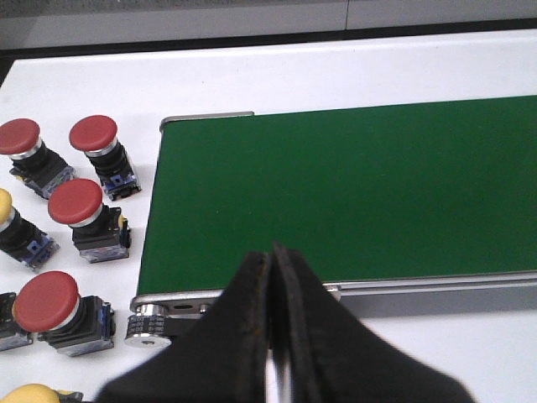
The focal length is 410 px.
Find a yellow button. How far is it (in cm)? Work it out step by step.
Position in the image: (4, 195)
Edges: (5, 191), (5, 220)
Apparent span = 220 - 191 = 29 px
Actual span ≈ 2.2 cm
Depth = focal length * actual span / apparent span = 410 * 2.2 / 29 = 31.1 cm
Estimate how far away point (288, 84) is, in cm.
46.1
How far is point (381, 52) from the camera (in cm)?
48.4
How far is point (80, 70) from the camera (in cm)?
49.6
